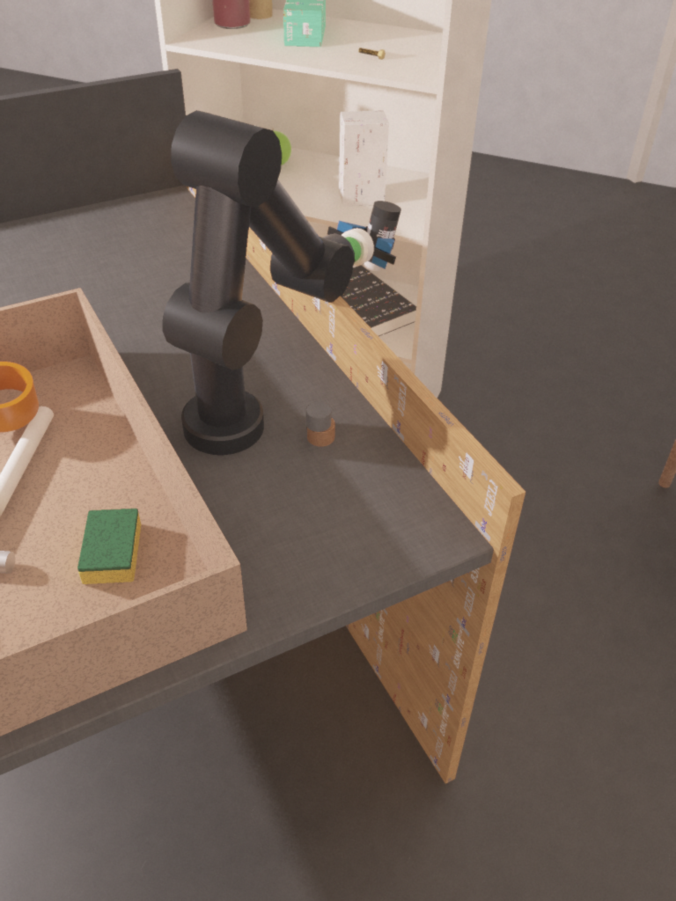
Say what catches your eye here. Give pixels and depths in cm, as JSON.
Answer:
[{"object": "sponge", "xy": [109, 546], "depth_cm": 99.6}]

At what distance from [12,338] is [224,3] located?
87.0cm

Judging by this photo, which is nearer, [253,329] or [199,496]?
[199,496]

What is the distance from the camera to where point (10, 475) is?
1089mm

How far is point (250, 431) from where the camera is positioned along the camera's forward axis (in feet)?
3.783

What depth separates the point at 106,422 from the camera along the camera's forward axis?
47.42 inches

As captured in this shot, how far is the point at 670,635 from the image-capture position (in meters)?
1.713

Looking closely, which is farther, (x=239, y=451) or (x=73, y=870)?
(x=73, y=870)

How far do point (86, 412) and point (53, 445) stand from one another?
0.079 m

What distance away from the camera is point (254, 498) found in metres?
1.103

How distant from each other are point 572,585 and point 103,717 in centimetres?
119.9

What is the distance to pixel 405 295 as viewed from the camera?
206.8cm

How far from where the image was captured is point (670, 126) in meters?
3.089

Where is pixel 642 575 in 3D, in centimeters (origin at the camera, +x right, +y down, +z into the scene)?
(67.3, 27.5, 182.8)

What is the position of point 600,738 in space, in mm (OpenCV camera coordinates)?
(490, 537, 1545)

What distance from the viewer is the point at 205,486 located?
3.670 ft

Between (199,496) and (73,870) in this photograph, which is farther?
(73,870)

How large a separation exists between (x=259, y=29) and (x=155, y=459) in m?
1.055
